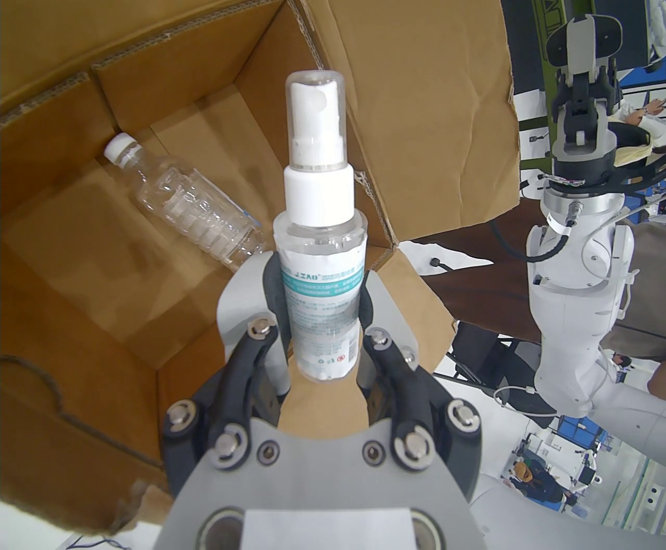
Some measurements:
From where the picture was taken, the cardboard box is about 10.4 inches away.
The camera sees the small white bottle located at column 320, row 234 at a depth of 3.9 inches.
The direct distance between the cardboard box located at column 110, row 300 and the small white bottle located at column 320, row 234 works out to 11.5 inches.
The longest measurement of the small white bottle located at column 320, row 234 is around 5.5 inches.
